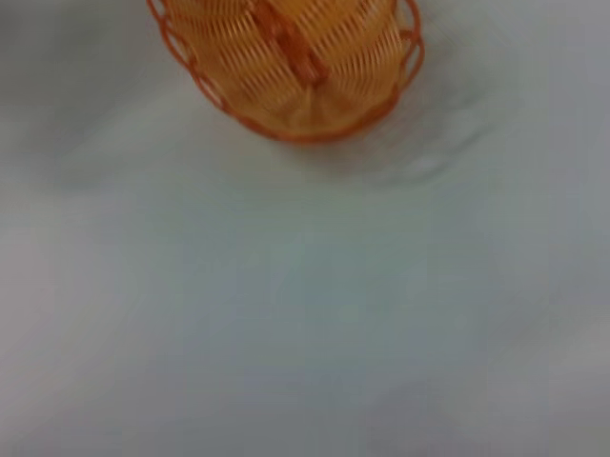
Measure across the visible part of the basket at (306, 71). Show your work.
True size ≈ 12.9 cm
Opposite edges: (190, 71), (417, 71)
Apparent size = 417 − 190 = 227 px
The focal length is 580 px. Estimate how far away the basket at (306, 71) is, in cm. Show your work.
Depth = focal length × true size / apparent size = 580 × 12.9 / 227 = 33.0 cm
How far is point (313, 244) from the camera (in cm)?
30.0
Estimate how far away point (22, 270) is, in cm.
31.4
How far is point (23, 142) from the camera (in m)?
0.34
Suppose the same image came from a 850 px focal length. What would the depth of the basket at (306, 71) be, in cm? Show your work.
Depth = focal length × true size / apparent size = 850 × 12.9 / 227 = 48.3 cm
